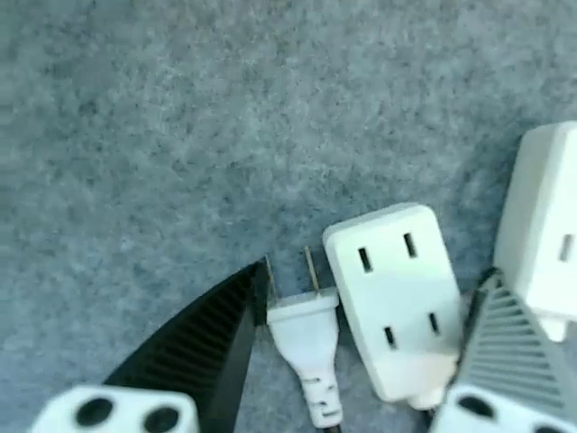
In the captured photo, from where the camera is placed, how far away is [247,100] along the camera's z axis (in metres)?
0.126

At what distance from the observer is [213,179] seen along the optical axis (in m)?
0.128

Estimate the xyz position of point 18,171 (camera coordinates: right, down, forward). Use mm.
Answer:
(-88, -15, 134)

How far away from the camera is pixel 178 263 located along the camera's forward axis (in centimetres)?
13.0

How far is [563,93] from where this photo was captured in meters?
0.119

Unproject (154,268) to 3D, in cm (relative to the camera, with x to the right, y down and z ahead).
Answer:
(-4.3, 1.6, 13.1)

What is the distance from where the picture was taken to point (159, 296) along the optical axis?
131mm

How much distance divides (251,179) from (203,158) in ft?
0.055

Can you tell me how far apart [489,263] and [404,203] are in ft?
0.103

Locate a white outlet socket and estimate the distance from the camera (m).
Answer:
(397, 299), 0.105 m

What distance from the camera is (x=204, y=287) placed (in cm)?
13.0

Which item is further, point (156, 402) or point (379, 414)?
point (379, 414)

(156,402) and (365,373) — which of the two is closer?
(156,402)

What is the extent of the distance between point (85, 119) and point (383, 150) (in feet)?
0.310

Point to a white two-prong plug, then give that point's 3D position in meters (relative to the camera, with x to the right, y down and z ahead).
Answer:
[306, 327], at (0.005, 0.031, 0.115)

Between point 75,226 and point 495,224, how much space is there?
0.131 metres

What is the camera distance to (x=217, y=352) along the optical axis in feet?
0.308

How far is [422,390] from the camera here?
10.8cm

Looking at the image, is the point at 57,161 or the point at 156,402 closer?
the point at 156,402
